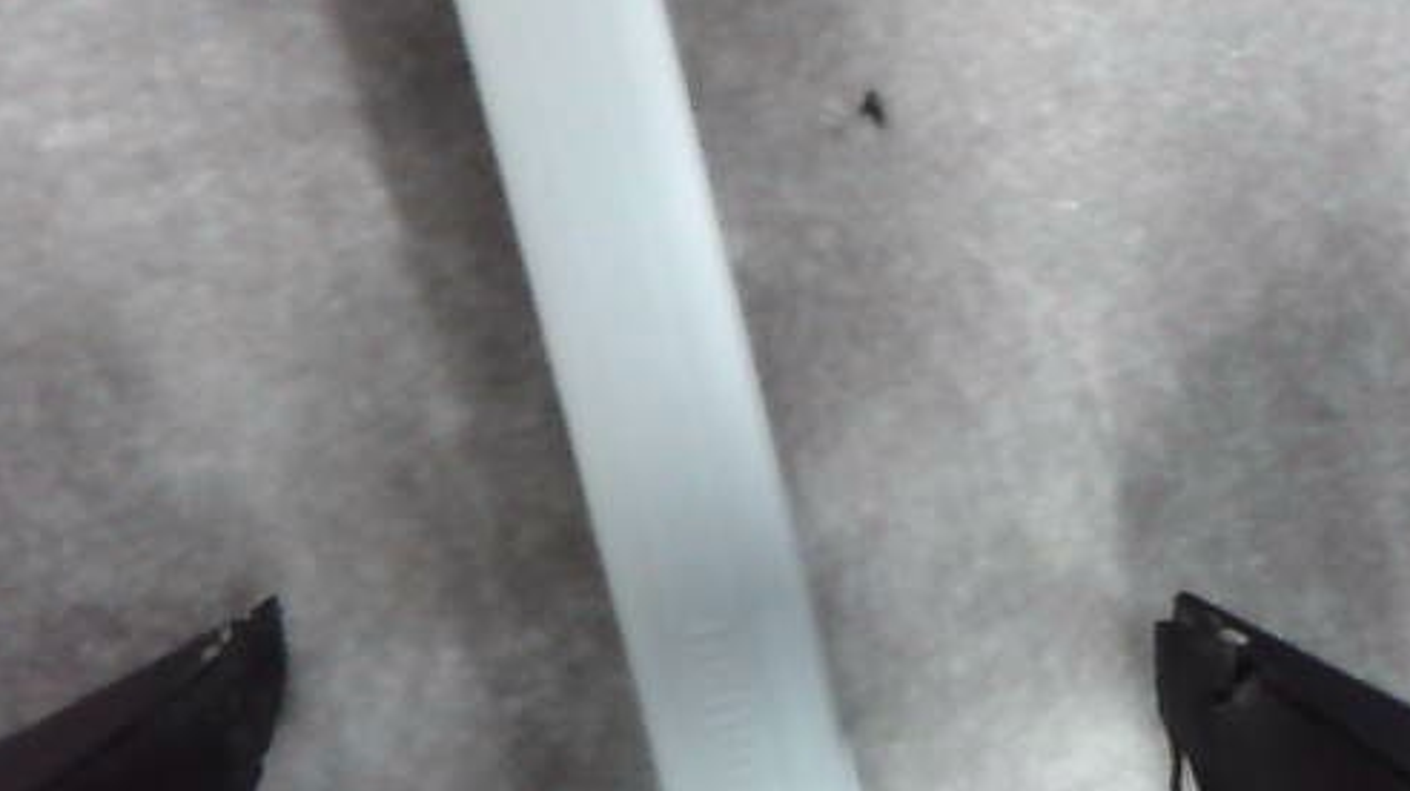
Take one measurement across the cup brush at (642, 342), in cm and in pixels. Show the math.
Real span ≈ 1.9 cm
Edges: (552, 366), (741, 317)
Span in the image = sqrt((741 - 552)^2 + (366 - 317)^2) = 195 px
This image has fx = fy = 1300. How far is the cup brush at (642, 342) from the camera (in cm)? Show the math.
Distance = focal length * real span / span in the image = 1300 * 1.9 / 195 = 12.7 cm
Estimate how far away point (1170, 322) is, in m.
0.141
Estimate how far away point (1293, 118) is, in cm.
14.3
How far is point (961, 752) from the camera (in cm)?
13.8
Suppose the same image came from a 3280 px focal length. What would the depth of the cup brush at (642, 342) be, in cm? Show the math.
Distance = focal length * real span / span in the image = 3280 * 1.9 / 195 = 32.0 cm
